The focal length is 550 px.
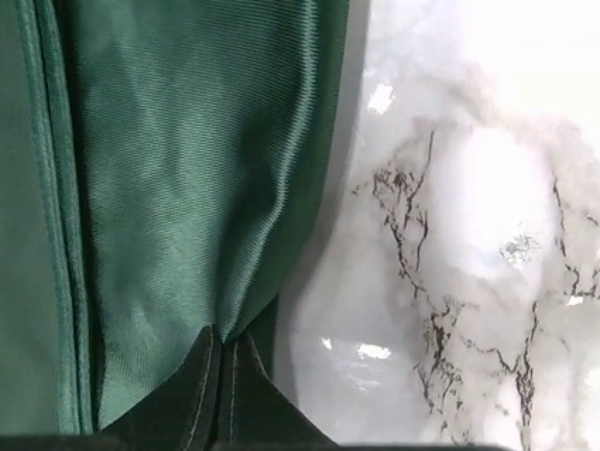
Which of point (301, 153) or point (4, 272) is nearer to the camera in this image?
point (301, 153)

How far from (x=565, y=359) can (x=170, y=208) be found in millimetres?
105

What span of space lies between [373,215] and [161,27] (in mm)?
69

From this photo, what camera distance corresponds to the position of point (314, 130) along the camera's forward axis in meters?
0.131

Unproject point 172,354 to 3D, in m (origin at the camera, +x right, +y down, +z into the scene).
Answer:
(-0.038, 0.038, 0.159)

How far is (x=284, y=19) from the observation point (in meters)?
0.125

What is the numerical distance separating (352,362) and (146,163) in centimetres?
7.8

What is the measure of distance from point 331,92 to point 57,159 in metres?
0.081

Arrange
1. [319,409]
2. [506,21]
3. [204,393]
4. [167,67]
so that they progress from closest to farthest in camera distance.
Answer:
[204,393] < [506,21] < [167,67] < [319,409]

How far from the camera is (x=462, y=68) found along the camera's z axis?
122mm

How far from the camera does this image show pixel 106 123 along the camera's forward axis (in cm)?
14.9

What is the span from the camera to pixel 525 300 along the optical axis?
0.434 ft

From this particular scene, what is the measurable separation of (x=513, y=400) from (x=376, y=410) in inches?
1.41

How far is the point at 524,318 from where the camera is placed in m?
0.134

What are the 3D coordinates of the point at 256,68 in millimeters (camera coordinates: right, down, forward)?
(-10, -36, 130)

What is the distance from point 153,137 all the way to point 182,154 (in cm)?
1.0

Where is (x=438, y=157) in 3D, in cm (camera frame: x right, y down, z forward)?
(3.1, -1.5, 12.9)

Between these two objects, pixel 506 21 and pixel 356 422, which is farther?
pixel 356 422

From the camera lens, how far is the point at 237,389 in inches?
3.81

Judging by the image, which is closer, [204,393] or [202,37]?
[204,393]

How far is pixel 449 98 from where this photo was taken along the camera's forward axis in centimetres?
12.5

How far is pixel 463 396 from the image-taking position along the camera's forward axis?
0.145 m

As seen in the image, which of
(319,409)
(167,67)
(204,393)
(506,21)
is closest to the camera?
(204,393)
